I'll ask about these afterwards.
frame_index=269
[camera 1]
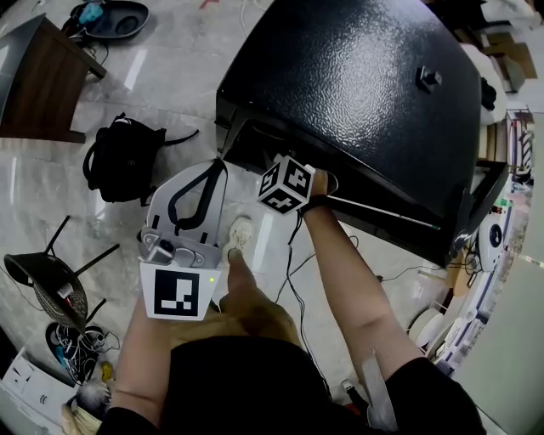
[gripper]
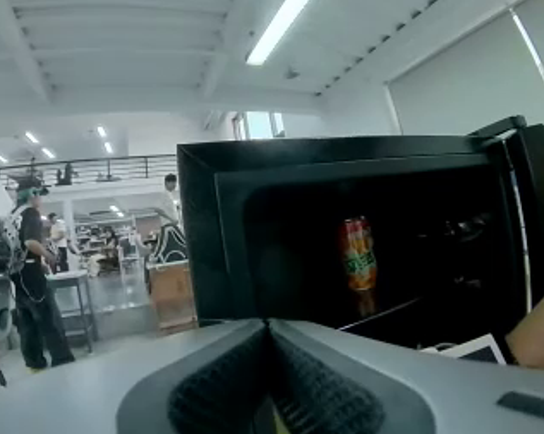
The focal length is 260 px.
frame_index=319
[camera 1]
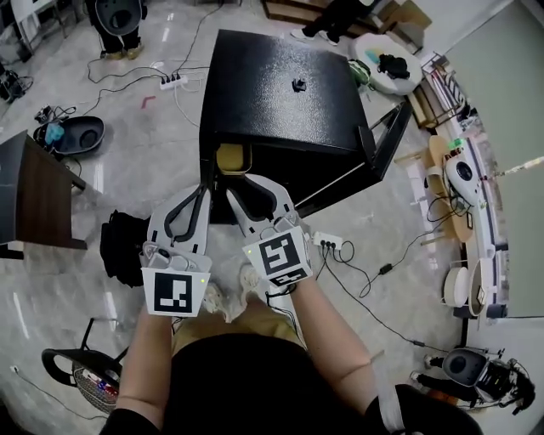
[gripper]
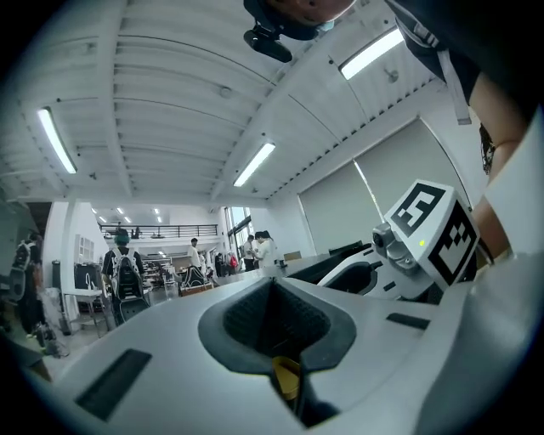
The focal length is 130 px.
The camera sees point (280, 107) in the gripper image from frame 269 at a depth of 3.81 m.
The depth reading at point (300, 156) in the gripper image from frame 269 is 0.22 m.
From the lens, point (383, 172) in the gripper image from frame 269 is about 0.24 m away.
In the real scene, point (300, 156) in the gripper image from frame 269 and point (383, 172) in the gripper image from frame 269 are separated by 0.09 m, point to point.
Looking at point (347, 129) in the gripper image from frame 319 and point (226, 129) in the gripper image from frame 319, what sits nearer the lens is point (226, 129) in the gripper image from frame 319.
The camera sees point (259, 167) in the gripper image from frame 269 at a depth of 0.20 m.
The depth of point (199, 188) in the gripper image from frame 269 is 0.19 m.
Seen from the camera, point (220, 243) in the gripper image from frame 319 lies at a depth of 4.09 m.
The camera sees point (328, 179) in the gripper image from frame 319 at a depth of 2.90 m.
